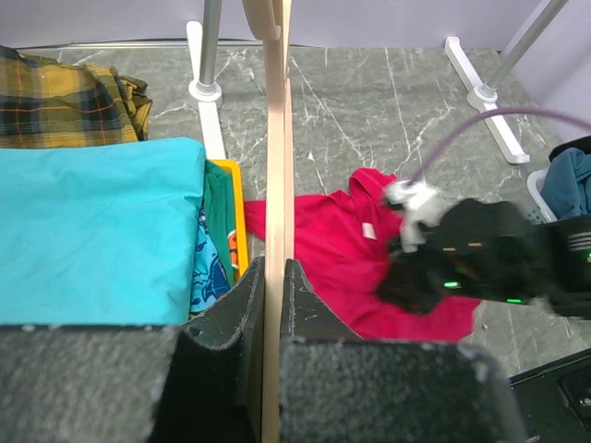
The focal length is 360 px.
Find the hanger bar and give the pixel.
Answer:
[276, 156]

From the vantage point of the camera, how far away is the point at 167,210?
1.469 feet

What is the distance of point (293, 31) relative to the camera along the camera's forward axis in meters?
0.755

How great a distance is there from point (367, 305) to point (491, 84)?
58.1cm

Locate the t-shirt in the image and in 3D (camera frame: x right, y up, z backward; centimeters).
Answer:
[337, 250], at (6.3, -3.9, -52.8)

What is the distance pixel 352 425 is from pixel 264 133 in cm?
63.3

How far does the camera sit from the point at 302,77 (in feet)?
2.380

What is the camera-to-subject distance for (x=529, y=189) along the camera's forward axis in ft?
1.816

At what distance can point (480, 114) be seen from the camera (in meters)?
0.748

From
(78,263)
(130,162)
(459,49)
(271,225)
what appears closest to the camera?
(271,225)

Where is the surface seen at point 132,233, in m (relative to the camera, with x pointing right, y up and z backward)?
(-0.193, -0.012, -0.429)

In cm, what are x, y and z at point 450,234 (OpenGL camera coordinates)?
(13.5, -1.0, -31.2)

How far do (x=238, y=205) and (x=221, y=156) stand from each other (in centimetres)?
12.5

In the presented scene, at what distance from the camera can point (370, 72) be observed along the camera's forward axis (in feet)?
2.548

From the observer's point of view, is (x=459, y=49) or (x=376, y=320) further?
(x=459, y=49)

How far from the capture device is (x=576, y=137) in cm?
80.2

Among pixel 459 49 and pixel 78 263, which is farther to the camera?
pixel 459 49

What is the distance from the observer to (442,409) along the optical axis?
1.17 inches

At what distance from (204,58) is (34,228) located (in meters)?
0.341
